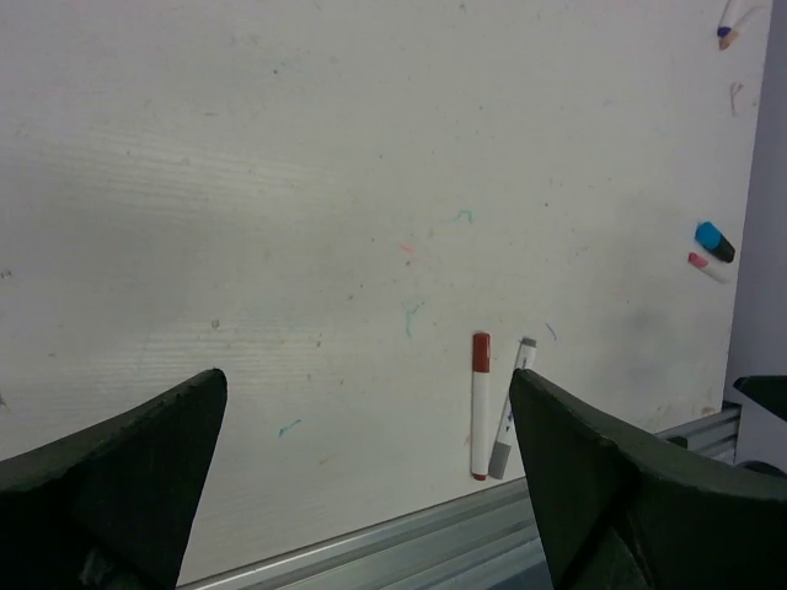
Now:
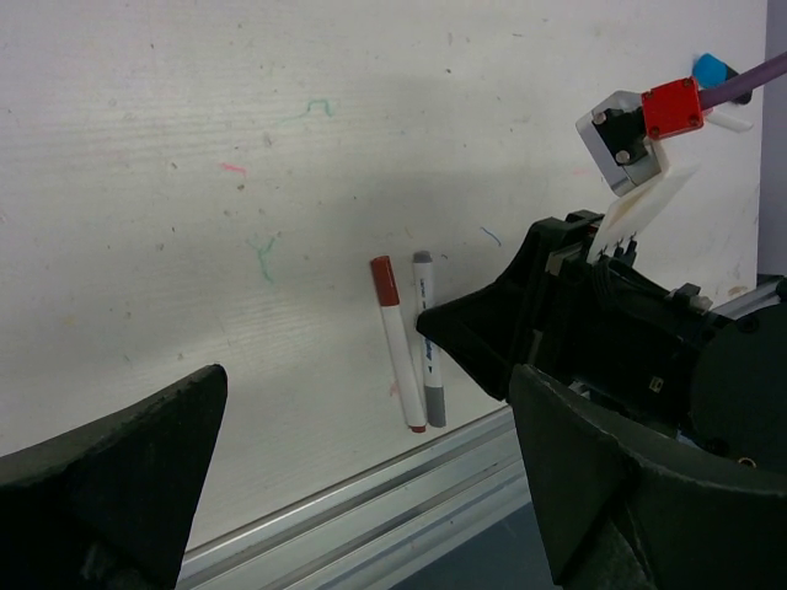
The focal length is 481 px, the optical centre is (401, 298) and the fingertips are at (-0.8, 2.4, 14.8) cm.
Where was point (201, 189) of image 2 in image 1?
[384, 260]
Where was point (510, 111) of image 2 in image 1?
[578, 240]
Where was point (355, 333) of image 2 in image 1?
[452, 389]
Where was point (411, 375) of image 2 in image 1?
[485, 431]
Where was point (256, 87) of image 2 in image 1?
[431, 195]
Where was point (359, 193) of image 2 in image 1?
[476, 283]
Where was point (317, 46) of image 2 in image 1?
[473, 173]
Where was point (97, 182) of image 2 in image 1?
[326, 243]
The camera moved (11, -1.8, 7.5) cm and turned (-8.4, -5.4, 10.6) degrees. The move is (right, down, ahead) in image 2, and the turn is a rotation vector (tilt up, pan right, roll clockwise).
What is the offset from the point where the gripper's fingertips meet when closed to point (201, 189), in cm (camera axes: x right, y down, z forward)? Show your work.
In image 1: (384, 260)
Lens distortion: small
Without the rotation = (384, 260) rotated by (8.4, 5.4, -10.6) degrees = (416, 188)
Disparity in x = 416 - 201 = 215 px
Pixels from centre = 416 - 401 = 15 px
Depth = (focal length * move right - pixels from centre * move ahead) / disparity = (481 * 11 - 15 * 7.5) / 215 = (5291 - 112.5) / 215 = 5178.5 / 215 = 24.1 cm
Right of the camera = (x - centre x) * depth / focal length = (201 - 401) * 24.1 / 481 = -10.0 cm
Down from the camera = (y - centre y) * depth / focal length = (189 - 298) * 24.1 / 481 = -5.5 cm
Offset = (right, down, depth) - fingertips = (-10.0, -5.5, 24.1) - (-0.8, 2.4, 14.8) = (-9.2, -7.9, 9.3) cm
Between the fingers? no
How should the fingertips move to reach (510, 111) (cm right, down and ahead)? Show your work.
In image 1: (578, 240)
Lens distortion: small
Without the rotation = (578, 240) rotated by (8.4, 5.4, -10.6) degrees = (617, 124)
Disparity in x = 617 - 510 = 107 px
Pixels from centre = 617 - 401 = 216 px
Depth = (focal length * move right - pixels from centre * move ahead) / disparity = (481 * 11 - 216 * 7.5) / 107 = (5291 - 1620) / 107 = 3671 / 107 = 34.3 cm
Right of the camera ≈ 7.9 cm
Down from the camera ≈ -13.5 cm
Offset = (right, down, depth) - fingertips = (7.9, -13.5, 34.3) - (-0.8, 2.4, 14.8) = (8.7, -15.9, 19.5) cm
Between the fingers? no
